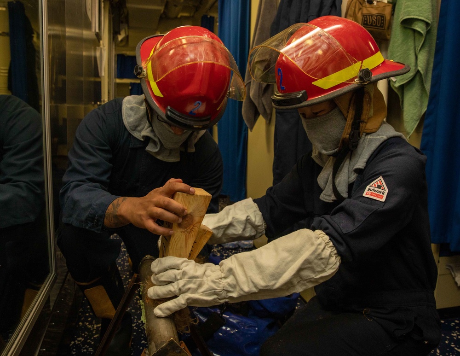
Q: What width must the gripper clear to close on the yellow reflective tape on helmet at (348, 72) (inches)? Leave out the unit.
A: 1.0
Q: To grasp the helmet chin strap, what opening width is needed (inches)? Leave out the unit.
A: 0.8
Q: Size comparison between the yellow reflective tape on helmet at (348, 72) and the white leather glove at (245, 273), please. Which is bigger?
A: white leather glove
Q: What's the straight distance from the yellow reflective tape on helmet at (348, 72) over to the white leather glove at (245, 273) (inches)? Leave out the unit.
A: 19.6
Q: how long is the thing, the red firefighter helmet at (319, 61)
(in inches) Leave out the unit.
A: 13.8
